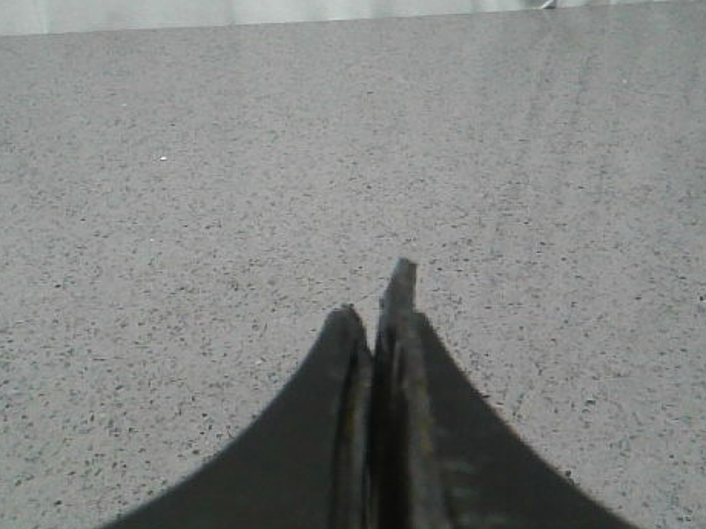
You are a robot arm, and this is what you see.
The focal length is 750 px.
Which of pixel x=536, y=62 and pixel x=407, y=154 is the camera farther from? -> pixel x=536, y=62
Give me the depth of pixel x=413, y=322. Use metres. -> 0.113
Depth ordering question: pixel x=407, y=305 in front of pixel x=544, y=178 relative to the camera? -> yes
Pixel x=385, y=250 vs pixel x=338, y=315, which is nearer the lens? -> pixel x=338, y=315
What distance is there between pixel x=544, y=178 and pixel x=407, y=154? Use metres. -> 0.098
